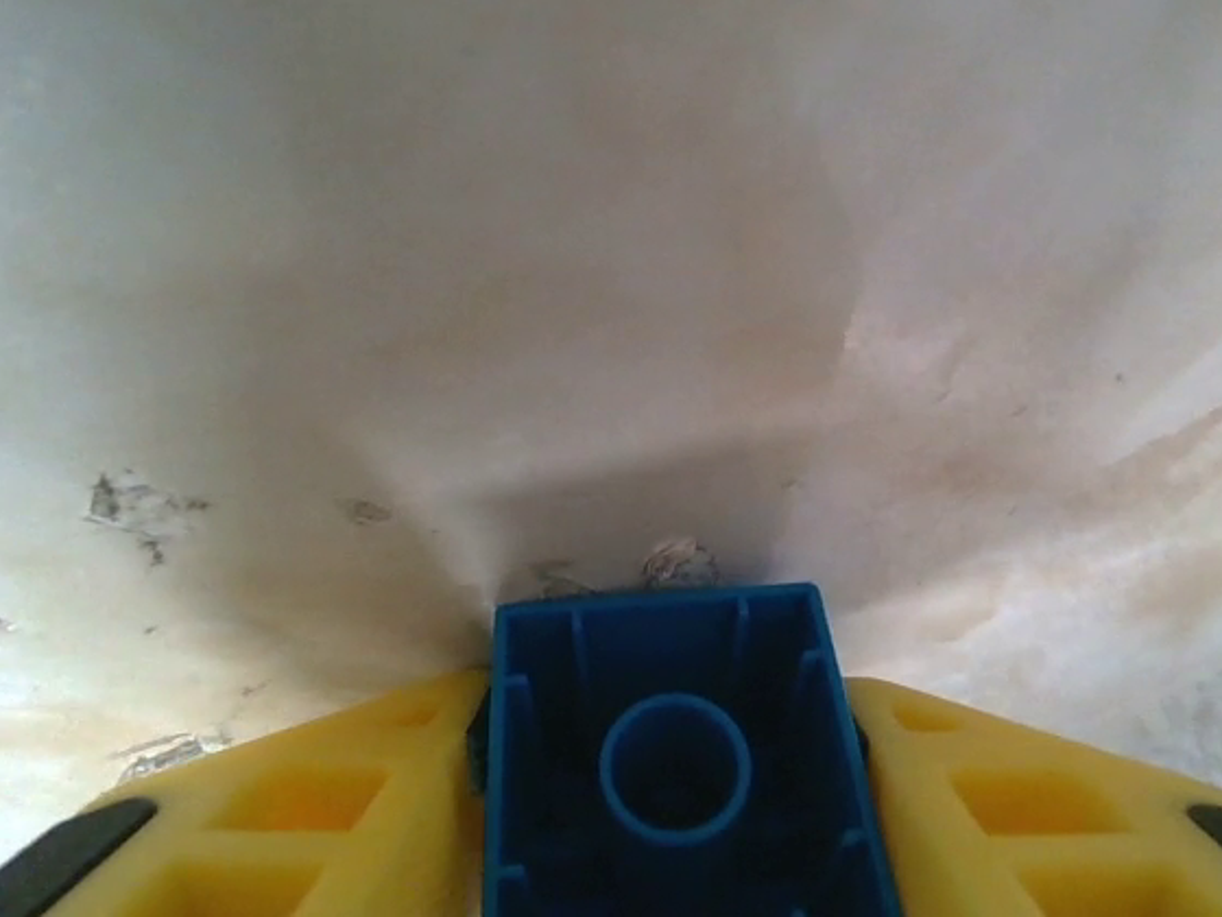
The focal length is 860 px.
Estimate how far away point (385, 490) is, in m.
0.067
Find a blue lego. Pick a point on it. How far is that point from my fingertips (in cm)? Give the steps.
Where the fingertips would meet: at (669, 713), depth ~ 9.4 cm
Blue lego: at (679, 769), depth ~ 8.6 cm
Forward = object depth - fingertip depth = 8.6 - 9.4 = -0.8 cm
Right of the fingertips ~ 0.1 cm
Down from the fingertips ~ 0.3 cm
Straight-line distance = sqrt(forward**2 + right**2 + down**2) = sqrt((-0.8)**2 + 0.1**2 + 0.3**2) = 0.9 cm
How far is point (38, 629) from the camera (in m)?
0.068
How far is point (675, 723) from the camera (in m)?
0.079
